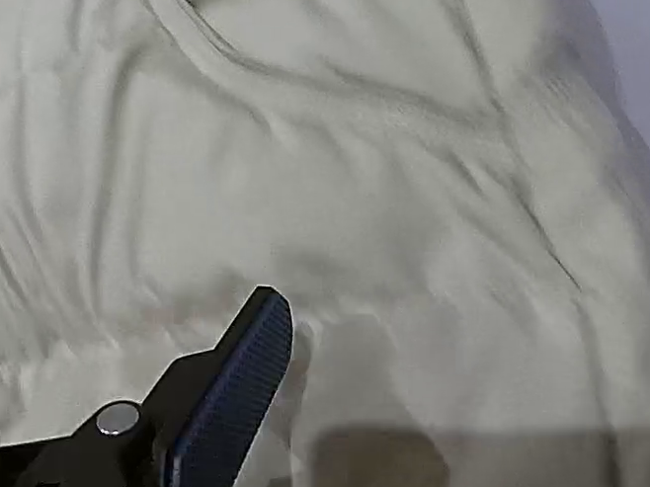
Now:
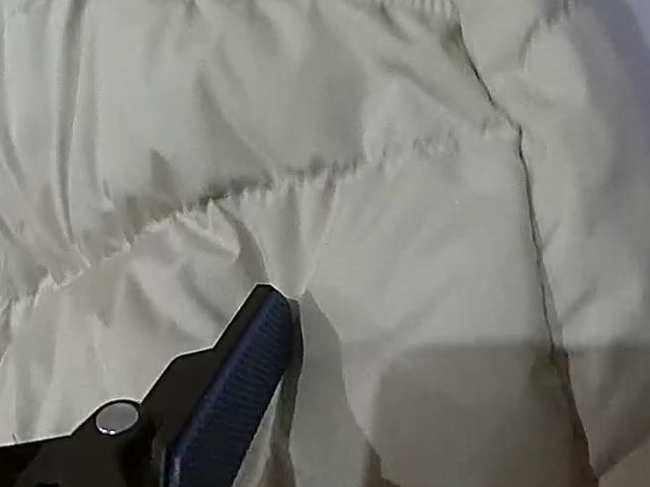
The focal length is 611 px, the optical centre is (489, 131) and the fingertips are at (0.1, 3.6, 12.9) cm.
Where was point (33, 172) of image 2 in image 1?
[56, 243]
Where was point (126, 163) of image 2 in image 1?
[177, 262]
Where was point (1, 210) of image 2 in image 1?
[15, 272]
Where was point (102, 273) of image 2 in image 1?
[137, 360]
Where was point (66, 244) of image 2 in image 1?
[90, 321]
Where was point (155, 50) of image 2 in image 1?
[219, 159]
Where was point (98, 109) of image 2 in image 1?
[142, 200]
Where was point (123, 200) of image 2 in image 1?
[168, 295]
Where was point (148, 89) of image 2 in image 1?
[209, 196]
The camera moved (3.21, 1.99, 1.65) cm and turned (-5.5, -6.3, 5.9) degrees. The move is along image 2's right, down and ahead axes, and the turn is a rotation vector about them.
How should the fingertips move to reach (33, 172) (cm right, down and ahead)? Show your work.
In image 1: (56, 243)
Lens distortion: too large to triangulate
Estimated depth ≈ 15.4 cm
Right of the camera ≈ -14.5 cm
Down from the camera ≈ 1.3 cm
Offset = (right, down, depth) − fingertips = (-14.5, 1.3, 15.4) − (0.1, 3.6, 12.9) = (-14.6, -2.3, 2.5) cm
Is that point where the fingertips would close? no
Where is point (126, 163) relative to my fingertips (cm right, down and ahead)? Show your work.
In image 1: (177, 262)
Lens distortion: too large to triangulate
Estimated depth ≈ 14.0 cm
Right of the camera ≈ -9.5 cm
Down from the camera ≈ 0.9 cm
Offset = (right, down, depth) − fingertips = (-9.5, 0.9, 14.0) − (0.1, 3.6, 12.9) = (-9.6, -2.7, 1.1) cm
Is that point where the fingertips would close? no
